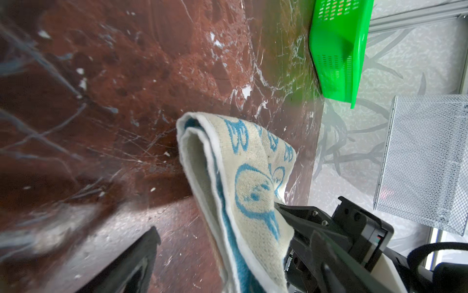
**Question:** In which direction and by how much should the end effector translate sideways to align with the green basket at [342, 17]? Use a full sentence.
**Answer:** To be in line with the green basket at [342, 17], the fingertips should slide 20.5 centimetres right.

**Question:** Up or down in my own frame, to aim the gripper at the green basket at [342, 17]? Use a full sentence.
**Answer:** To aim directly at the green basket at [342, 17], the end effector must shift, in its own frame, up.

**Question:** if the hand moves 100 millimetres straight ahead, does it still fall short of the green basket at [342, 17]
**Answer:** yep

